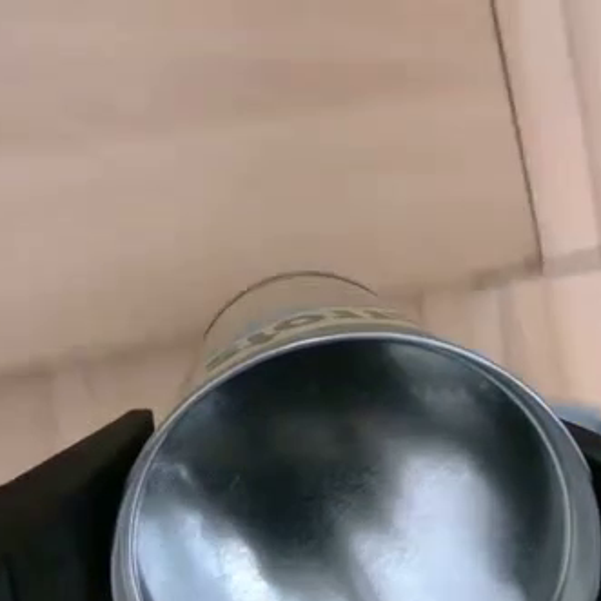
Compared with the fingertips, the shelf board at (x=73, y=147) sits off to the side by 86 mm left.
Moving straight along its axis, the tool tip reaches the level of the shelf board at (x=73, y=147) after 121 mm.
